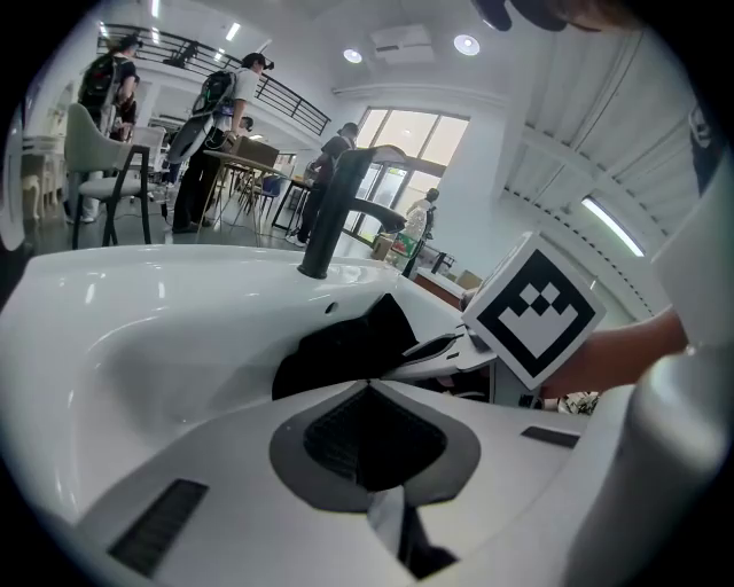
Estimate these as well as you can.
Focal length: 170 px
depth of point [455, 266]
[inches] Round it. 127
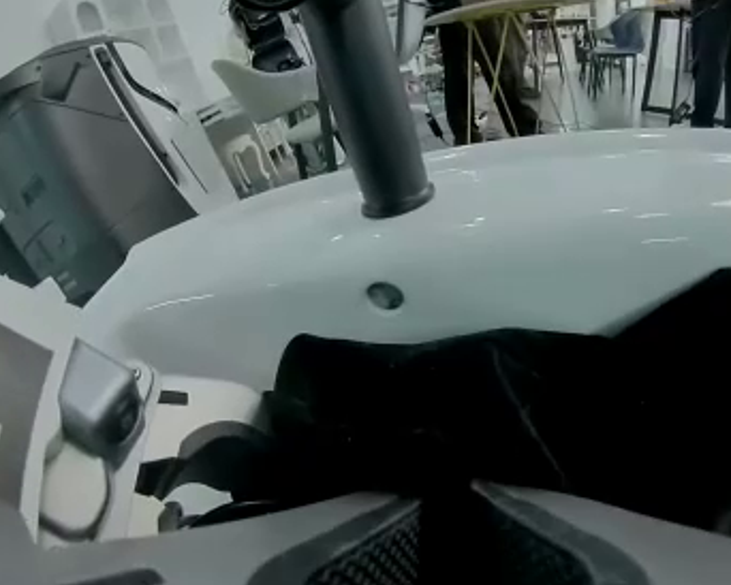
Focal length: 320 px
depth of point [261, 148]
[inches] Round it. 103
